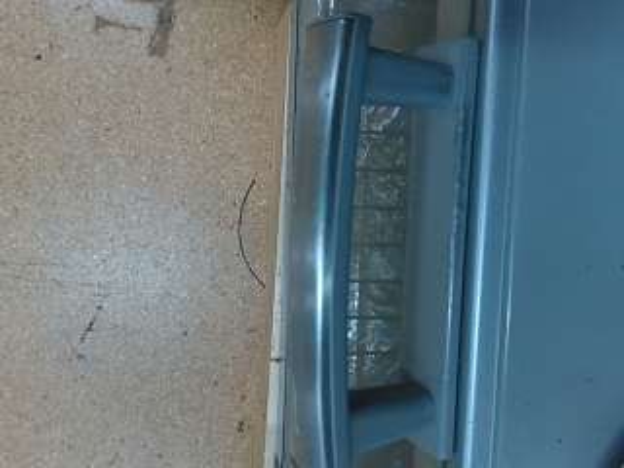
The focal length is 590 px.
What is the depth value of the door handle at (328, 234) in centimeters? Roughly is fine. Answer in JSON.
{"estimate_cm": 16}

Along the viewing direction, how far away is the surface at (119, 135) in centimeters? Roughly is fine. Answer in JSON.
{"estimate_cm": 39}

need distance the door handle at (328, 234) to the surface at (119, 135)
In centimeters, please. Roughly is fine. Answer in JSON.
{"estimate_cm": 27}

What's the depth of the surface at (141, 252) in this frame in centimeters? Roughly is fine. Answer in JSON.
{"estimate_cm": 40}

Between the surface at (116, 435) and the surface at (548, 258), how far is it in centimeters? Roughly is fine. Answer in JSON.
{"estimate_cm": 34}

